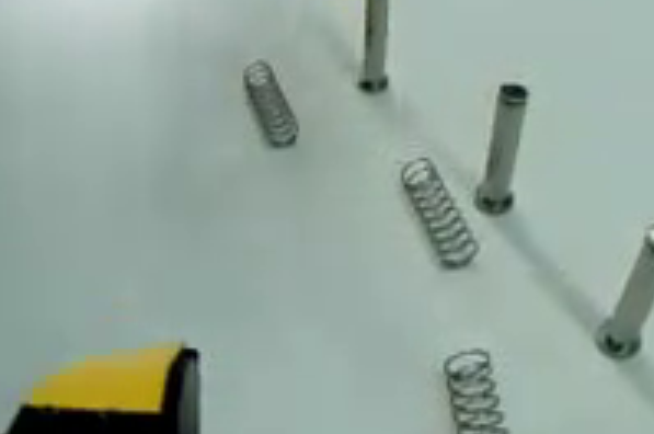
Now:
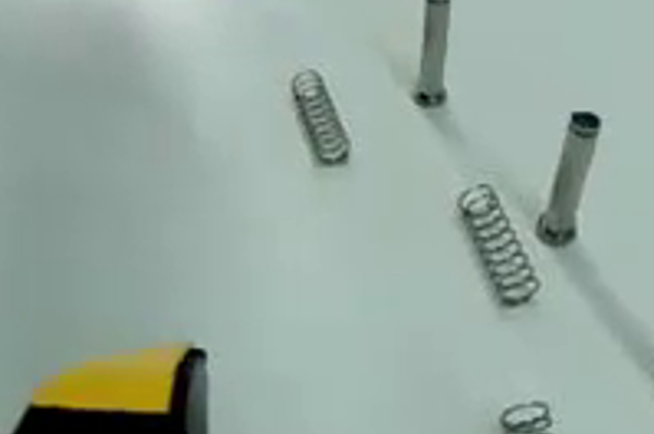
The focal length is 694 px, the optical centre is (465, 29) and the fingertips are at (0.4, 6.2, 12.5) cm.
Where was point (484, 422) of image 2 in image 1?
[428, 371]
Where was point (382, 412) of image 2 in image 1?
[334, 367]
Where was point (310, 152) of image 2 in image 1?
[262, 137]
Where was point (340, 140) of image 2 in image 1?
[289, 124]
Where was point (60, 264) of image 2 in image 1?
[32, 254]
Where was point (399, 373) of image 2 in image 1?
[348, 331]
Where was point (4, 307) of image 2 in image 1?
out of view
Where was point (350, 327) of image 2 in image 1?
[302, 293]
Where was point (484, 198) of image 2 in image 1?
[424, 171]
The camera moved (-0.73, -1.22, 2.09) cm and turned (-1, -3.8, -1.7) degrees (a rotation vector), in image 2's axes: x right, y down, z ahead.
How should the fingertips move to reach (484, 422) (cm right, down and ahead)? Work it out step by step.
Same point in image 1: (428, 371)
Lens distortion: too large to triangulate
Depth by eye ≈ 19.1 cm
Right of the camera ≈ 0.6 cm
Down from the camera ≈ 12.2 cm
From the fingertips = (right, down, depth) - fingertips = (0.6, 12.2, 19.1) - (0.4, 6.2, 12.5) = (0.2, 6.0, 6.6) cm
Between the fingers? no
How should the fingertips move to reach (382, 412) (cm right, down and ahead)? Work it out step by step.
Same point in image 1: (334, 367)
Lens distortion: too large to triangulate
Depth by eye ≈ 19.0 cm
Right of the camera ≈ -2.6 cm
Down from the camera ≈ 11.8 cm
From the fingertips = (right, down, depth) - fingertips = (-2.6, 11.8, 19.0) - (0.4, 6.2, 12.5) = (-3.0, 5.6, 6.5) cm
Between the fingers? no
